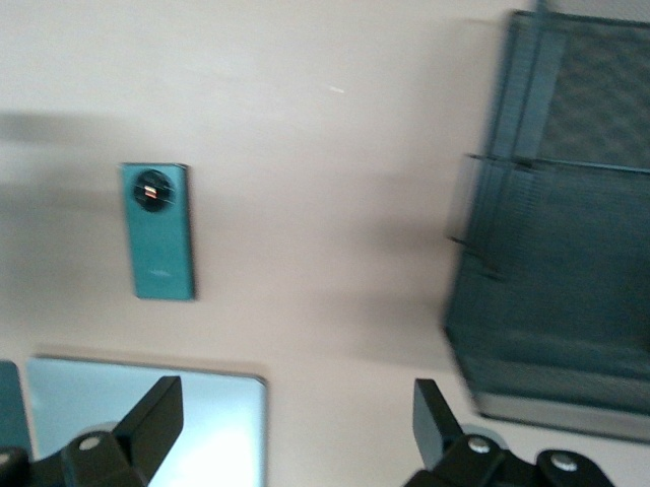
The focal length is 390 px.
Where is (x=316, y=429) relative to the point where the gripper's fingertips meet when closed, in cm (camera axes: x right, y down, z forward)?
(-0.3, 17.3, 33.0)

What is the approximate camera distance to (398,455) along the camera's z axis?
494 mm

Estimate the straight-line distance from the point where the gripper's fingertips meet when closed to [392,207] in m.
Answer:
0.285

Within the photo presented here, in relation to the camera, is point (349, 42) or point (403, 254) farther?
point (403, 254)

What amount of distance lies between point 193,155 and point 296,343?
0.242 m

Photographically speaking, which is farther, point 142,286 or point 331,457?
point 331,457

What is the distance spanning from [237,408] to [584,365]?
0.399 meters

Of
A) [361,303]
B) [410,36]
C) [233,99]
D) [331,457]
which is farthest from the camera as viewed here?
[331,457]

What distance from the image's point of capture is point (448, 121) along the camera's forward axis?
0.393 meters

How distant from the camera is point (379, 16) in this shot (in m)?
0.375

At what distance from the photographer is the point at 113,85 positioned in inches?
16.13

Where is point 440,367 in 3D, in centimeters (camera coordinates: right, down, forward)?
(13.2, 14.4, 45.9)

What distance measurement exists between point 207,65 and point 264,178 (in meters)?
0.126

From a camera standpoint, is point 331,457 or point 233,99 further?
point 331,457

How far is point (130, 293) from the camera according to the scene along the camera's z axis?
1.533 ft

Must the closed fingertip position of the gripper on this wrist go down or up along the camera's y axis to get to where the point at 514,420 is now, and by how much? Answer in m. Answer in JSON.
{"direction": "down", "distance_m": 0.075}

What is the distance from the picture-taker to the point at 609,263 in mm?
410

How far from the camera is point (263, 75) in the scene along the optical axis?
0.396 metres

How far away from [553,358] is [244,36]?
0.465 m

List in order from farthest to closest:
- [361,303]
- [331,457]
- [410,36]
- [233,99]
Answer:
[331,457], [361,303], [233,99], [410,36]

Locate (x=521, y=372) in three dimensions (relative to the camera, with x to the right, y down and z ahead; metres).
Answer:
(0.180, 0.118, 0.361)

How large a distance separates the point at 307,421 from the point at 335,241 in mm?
236

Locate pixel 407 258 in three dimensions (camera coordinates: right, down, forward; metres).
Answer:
(0.088, 0.014, 0.431)

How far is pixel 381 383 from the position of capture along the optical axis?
47.1 cm

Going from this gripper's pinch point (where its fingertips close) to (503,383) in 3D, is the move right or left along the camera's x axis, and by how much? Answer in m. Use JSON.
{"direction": "right", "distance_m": 0.163}

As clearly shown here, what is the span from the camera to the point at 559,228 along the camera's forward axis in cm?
40.5
